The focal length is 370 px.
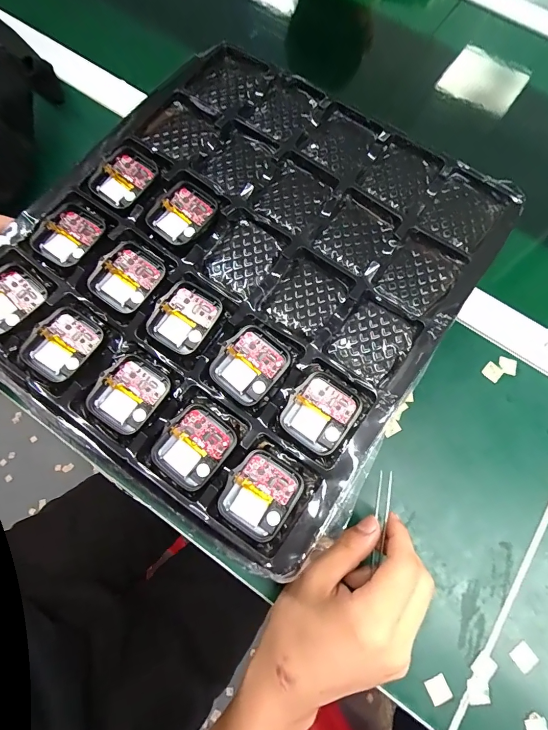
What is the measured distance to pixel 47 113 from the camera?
0.40m

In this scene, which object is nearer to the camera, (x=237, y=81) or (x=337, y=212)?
(x=337, y=212)

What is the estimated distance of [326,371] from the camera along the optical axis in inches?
8.71

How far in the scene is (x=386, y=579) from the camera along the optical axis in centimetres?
22.2

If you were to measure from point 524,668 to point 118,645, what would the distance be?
15.25 inches

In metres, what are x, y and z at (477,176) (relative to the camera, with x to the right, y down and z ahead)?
(0.140, -0.129, 0.264)

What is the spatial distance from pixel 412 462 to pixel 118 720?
1.273ft

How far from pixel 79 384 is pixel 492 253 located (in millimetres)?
267

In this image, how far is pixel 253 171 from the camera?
10.48 inches

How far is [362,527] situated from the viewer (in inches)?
10.22

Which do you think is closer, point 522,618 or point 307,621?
point 307,621

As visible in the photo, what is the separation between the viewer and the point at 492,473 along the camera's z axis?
0.31 meters

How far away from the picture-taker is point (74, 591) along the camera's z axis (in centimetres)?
40.1

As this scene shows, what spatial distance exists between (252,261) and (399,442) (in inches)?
7.73

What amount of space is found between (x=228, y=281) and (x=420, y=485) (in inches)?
8.96

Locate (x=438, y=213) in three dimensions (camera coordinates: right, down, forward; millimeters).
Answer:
(113, -104, 262)

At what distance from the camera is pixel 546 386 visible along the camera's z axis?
0.34m

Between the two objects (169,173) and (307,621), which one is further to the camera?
(169,173)

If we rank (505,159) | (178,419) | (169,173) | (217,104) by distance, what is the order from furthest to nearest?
1. (505,159)
2. (217,104)
3. (169,173)
4. (178,419)

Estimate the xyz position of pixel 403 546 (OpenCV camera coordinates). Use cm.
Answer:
(8.6, 12.1, 24.0)

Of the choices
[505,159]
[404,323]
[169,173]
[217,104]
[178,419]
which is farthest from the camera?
[505,159]

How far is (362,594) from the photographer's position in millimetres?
220

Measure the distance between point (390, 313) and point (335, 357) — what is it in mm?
46
